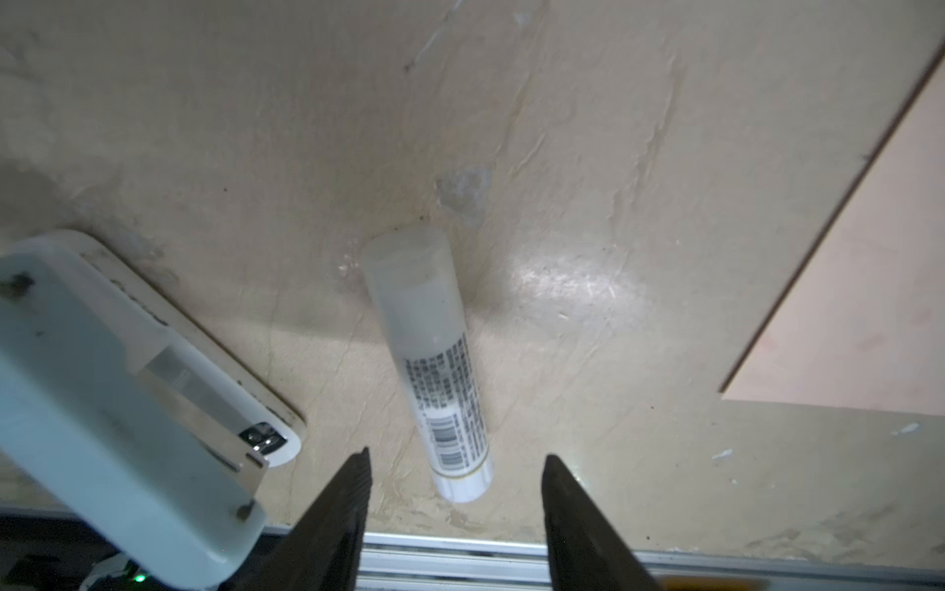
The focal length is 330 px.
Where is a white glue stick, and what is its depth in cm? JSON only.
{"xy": [408, 269], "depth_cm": 8.6}
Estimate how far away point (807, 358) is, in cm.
12.8
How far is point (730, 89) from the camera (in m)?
0.087
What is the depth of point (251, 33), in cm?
8.0
